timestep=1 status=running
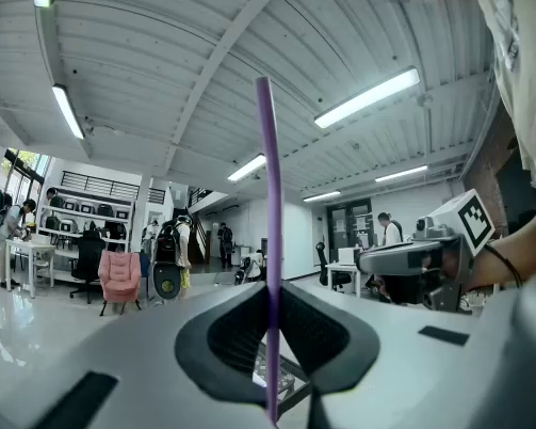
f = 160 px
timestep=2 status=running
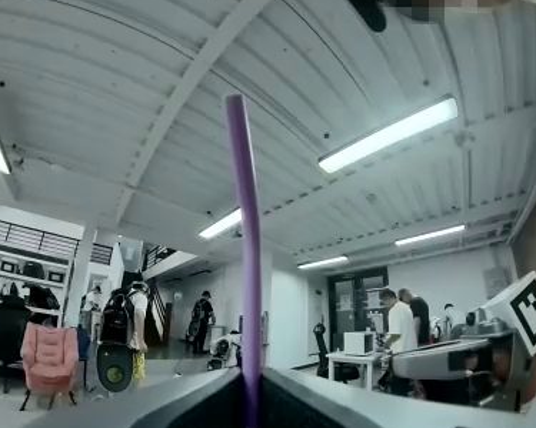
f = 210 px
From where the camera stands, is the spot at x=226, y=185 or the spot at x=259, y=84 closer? The spot at x=259, y=84
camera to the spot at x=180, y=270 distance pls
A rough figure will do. 5.9 m
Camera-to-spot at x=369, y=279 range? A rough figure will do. 5.2 m
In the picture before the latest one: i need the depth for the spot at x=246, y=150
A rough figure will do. 3.0 m
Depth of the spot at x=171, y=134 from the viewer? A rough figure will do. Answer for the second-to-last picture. 2.4 m
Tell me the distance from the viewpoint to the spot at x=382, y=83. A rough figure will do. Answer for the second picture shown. 1.6 m
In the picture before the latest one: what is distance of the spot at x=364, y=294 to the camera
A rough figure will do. 2.9 m
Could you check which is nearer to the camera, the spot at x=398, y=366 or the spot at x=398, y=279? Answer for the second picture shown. The spot at x=398, y=366
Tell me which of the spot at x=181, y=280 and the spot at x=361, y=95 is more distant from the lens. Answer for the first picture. The spot at x=181, y=280
